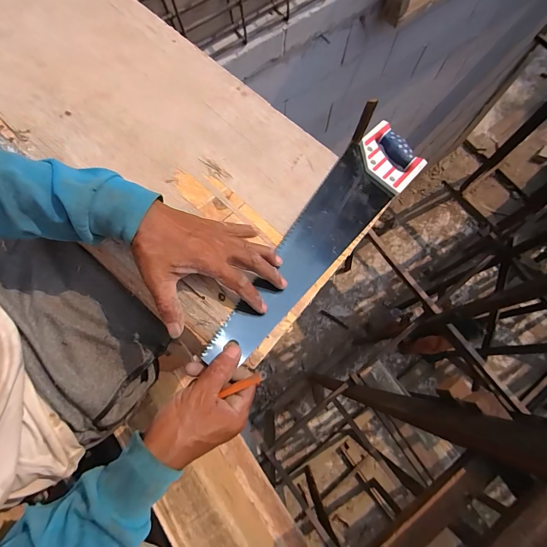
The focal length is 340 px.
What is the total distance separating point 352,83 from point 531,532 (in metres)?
1.584

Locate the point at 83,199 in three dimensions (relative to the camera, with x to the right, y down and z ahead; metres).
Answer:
(-0.173, -0.068, 0.307)

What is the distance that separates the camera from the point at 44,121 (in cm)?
42.5

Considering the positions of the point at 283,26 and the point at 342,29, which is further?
the point at 342,29

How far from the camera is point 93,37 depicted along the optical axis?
0.534m

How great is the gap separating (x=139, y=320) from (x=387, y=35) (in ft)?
5.007

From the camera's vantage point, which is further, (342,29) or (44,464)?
(342,29)

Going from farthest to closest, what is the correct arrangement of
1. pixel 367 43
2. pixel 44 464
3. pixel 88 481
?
pixel 367 43 → pixel 44 464 → pixel 88 481

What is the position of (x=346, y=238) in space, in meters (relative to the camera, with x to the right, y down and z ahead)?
(0.102, -0.048, 0.466)

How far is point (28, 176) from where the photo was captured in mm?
305

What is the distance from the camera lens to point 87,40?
1.734 ft

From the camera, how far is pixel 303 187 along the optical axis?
0.496 meters

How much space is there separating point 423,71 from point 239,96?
1.756 metres

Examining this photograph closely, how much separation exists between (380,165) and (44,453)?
60.6cm

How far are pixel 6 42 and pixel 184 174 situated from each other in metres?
0.324

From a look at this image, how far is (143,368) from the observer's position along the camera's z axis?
413 mm

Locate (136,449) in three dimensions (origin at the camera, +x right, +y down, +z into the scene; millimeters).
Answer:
(-119, 152, 290)

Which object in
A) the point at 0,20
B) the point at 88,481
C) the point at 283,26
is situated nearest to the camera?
the point at 88,481

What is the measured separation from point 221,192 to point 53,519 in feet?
1.228

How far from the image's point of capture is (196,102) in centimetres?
52.1

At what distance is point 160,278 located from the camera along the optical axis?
1.064 ft

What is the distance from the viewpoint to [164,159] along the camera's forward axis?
17.60 inches

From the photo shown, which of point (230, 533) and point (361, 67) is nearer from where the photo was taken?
point (230, 533)
